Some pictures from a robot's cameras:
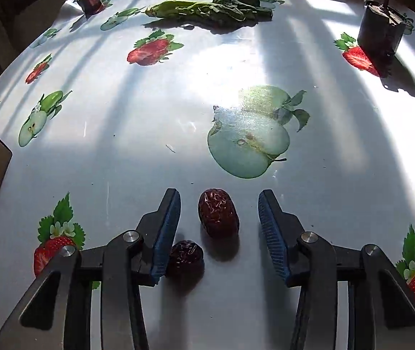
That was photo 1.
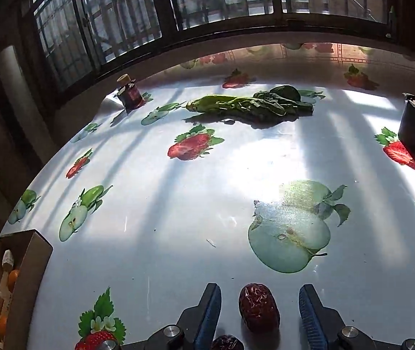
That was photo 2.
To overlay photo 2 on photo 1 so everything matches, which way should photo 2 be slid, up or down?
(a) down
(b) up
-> b
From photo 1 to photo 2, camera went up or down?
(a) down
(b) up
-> b
